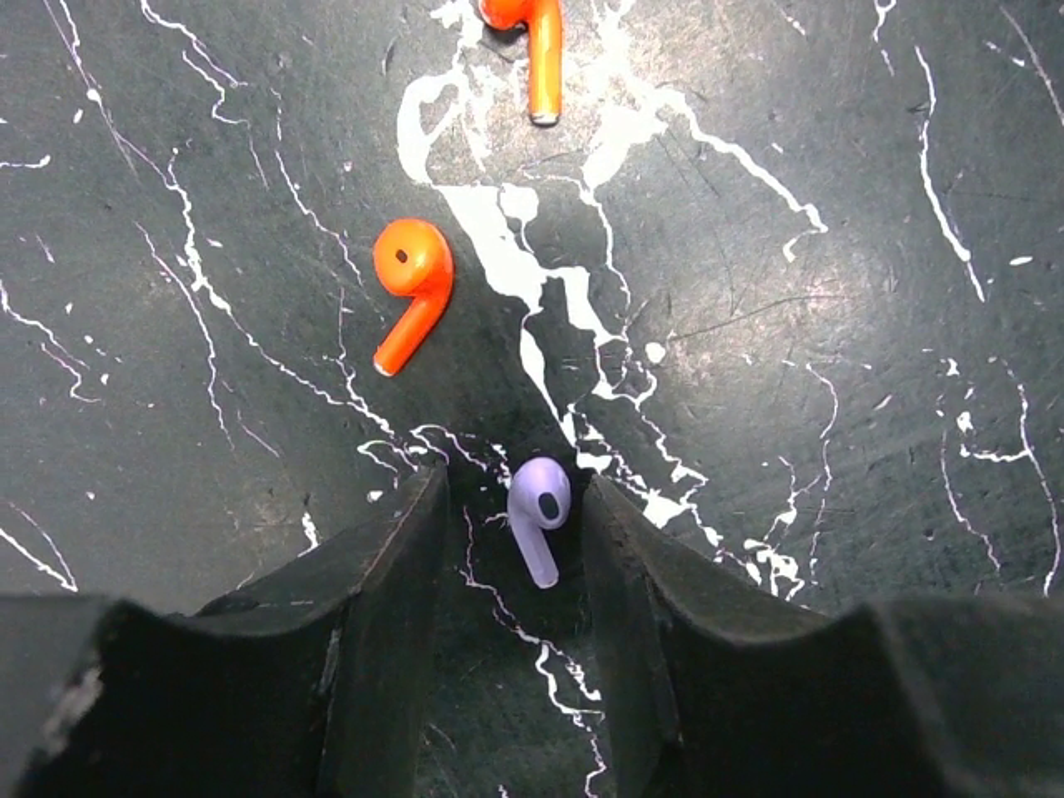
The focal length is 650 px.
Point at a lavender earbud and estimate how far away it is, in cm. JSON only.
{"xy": [541, 497], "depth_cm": 14.3}
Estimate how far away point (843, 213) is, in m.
0.135
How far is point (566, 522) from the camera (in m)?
0.153
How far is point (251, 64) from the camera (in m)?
0.129
